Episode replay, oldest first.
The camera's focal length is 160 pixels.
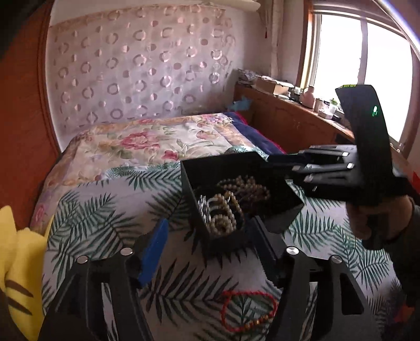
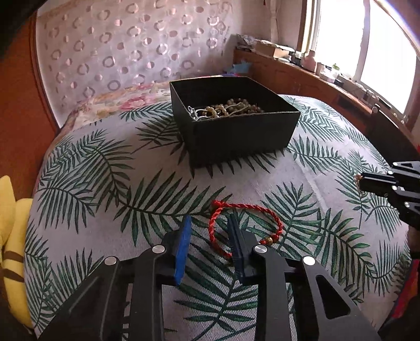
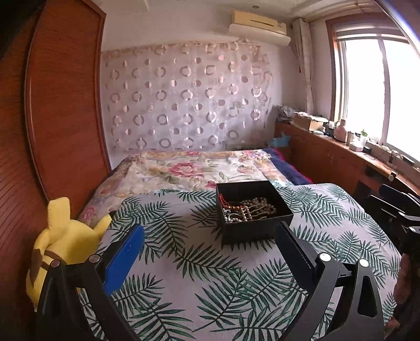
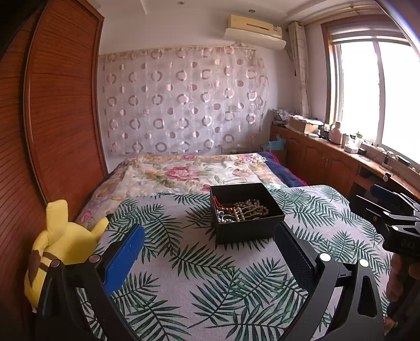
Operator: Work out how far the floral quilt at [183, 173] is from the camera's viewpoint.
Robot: The camera is separated from the floral quilt at [183, 173] by 123.1 cm.
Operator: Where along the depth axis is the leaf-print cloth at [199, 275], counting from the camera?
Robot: From the lens, the leaf-print cloth at [199, 275] is about 22.4 cm away.
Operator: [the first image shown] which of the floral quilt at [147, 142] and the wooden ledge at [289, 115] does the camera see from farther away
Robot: Comparing the floral quilt at [147, 142] with the wooden ledge at [289, 115], the object at greater depth is the wooden ledge.
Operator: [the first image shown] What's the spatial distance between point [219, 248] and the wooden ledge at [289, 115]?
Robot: Point [219, 248] and the wooden ledge at [289, 115] are 158.2 cm apart.
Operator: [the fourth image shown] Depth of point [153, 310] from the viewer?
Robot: The depth at point [153, 310] is 16.1 cm.
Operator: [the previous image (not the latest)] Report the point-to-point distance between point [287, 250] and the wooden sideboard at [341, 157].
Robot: In the real scene, point [287, 250] and the wooden sideboard at [341, 157] are separated by 154.5 cm, point to point.
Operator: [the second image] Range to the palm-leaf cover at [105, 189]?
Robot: The depth of the palm-leaf cover at [105, 189] is 14.5 cm.
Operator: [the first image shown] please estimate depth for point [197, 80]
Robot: From where the picture was taken, point [197, 80] is about 174.4 cm away.
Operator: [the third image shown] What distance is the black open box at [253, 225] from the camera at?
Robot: The depth at the black open box at [253, 225] is 25.2 cm.
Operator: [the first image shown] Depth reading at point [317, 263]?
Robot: Seen from the camera, point [317, 263] lies at a depth of 6.1 cm.
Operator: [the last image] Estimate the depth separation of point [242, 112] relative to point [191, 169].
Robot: Relative to point [191, 169], point [242, 112] is further back by 76.0 cm.
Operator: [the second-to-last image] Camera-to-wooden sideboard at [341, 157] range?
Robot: The distance from the camera to the wooden sideboard at [341, 157] is 109.5 cm.
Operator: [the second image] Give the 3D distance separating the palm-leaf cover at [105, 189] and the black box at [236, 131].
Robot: Between the palm-leaf cover at [105, 189] and the black box at [236, 131], the distance is 14.6 cm.
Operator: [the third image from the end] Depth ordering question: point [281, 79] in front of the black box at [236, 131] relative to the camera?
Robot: no
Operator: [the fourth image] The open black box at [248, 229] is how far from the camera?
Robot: The camera sees the open black box at [248, 229] at a depth of 26.9 cm.
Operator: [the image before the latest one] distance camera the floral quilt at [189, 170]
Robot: The image puts the floral quilt at [189, 170] at a depth of 119.4 cm.
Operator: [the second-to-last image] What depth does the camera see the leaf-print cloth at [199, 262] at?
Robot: Seen from the camera, the leaf-print cloth at [199, 262] lies at a depth of 24.0 cm.
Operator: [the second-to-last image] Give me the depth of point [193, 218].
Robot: The distance from the camera to point [193, 218] is 33.9 cm.
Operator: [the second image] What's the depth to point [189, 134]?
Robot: The estimated depth of point [189, 134] from the camera is 14.9 cm.
